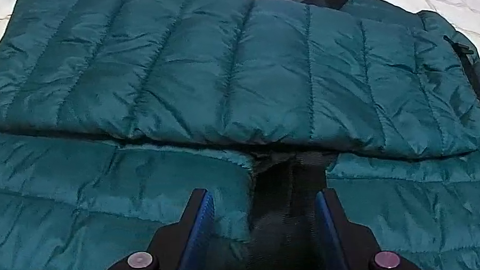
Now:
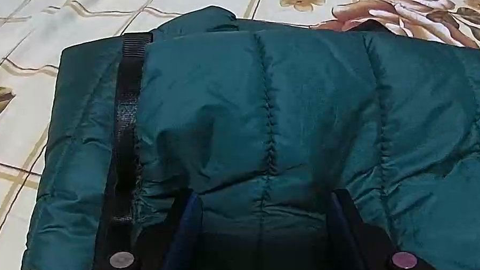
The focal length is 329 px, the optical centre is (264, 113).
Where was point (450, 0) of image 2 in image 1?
out of view
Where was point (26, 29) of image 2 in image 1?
out of view
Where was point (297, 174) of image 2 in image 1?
[107, 30]
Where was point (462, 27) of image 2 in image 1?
out of view
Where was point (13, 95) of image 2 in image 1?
out of view
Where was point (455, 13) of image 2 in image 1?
out of view
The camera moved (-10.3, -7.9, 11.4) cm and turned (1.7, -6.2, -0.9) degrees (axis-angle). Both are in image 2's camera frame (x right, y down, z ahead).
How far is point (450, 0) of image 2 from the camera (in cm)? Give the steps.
Same point in image 1: out of view, so can't triangulate
Depth by eye ≈ 37.2 cm
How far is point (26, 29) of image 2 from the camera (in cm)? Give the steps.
Same point in image 1: out of view, so can't triangulate
Depth by eye ≈ 27.1 cm
